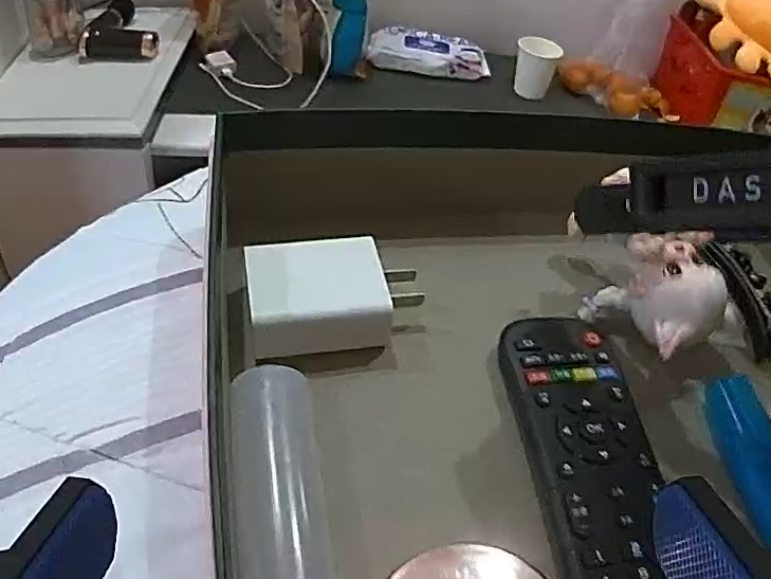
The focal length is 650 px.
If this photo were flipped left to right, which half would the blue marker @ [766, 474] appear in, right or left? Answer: left
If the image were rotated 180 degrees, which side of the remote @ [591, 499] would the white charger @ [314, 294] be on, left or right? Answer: right
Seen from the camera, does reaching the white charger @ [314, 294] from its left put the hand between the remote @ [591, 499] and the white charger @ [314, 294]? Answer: no
